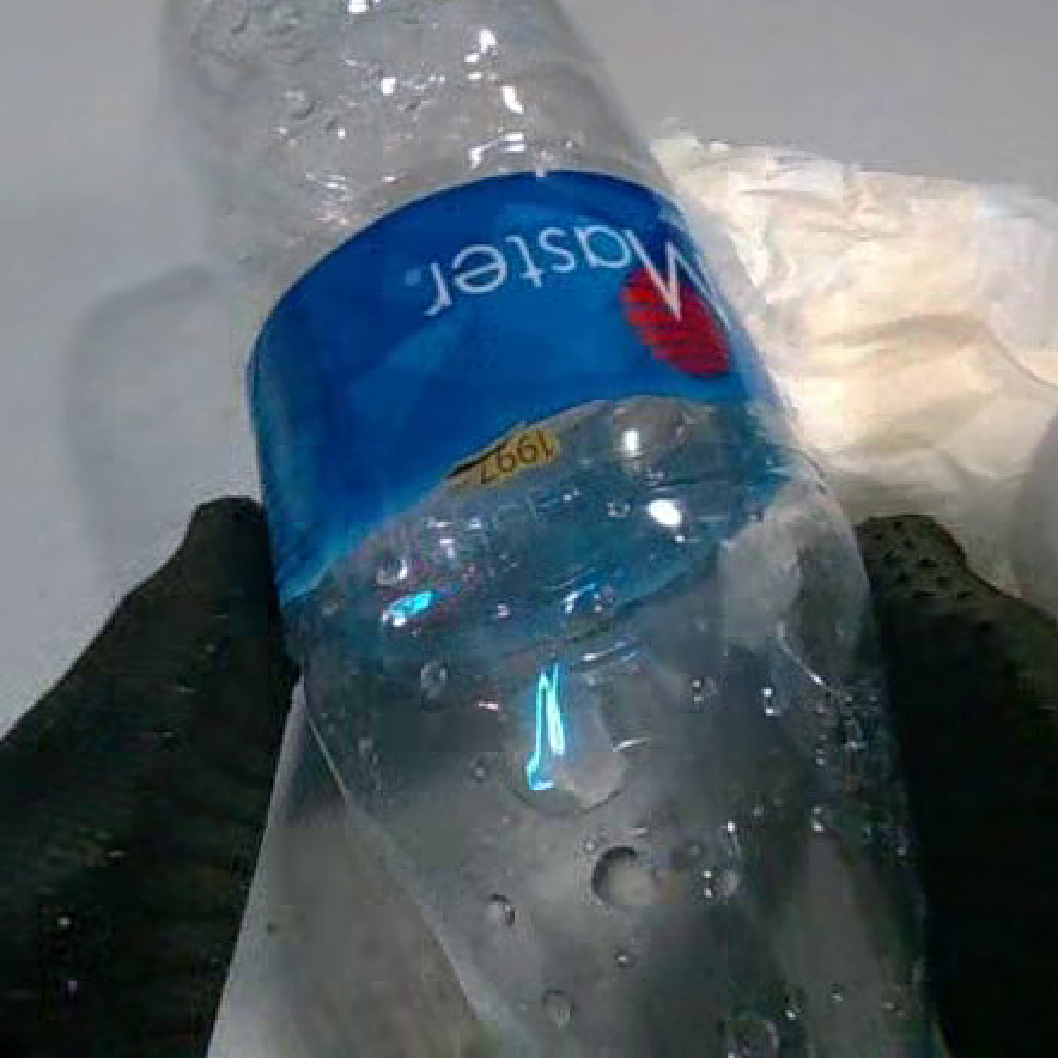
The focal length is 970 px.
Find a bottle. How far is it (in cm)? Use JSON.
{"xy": [570, 573], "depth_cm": 7.7}
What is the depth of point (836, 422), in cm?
10.4
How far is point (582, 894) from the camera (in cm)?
7.2
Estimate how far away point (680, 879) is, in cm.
7.2
